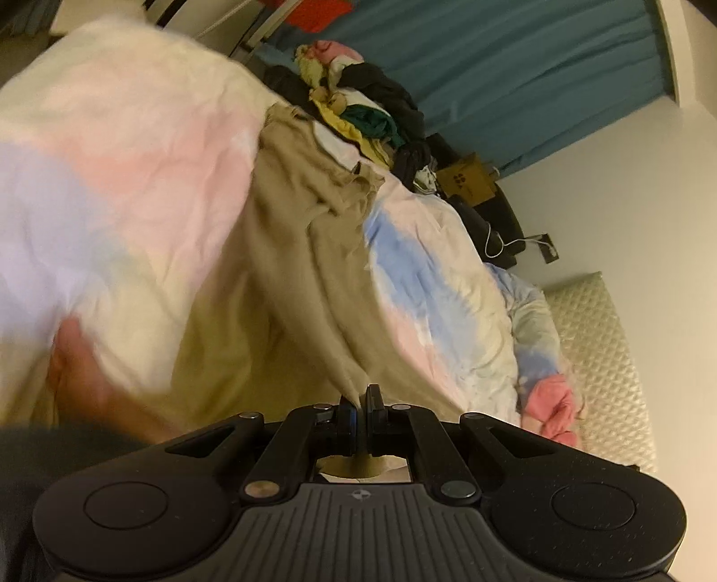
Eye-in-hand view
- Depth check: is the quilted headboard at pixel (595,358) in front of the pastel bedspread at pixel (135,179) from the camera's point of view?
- No
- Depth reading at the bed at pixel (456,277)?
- From where the picture was taken, the bed at pixel (456,277) is about 85.9 cm away.
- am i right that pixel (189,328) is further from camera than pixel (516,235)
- No
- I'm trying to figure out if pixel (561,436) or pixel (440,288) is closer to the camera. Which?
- From the camera's viewpoint, the closer of pixel (561,436) and pixel (440,288) is pixel (440,288).
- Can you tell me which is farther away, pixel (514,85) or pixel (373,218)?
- Looking at pixel (514,85) and pixel (373,218), the one further back is pixel (514,85).
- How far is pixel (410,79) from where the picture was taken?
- The distance from the camera to pixel (410,79) is 140.0 cm.
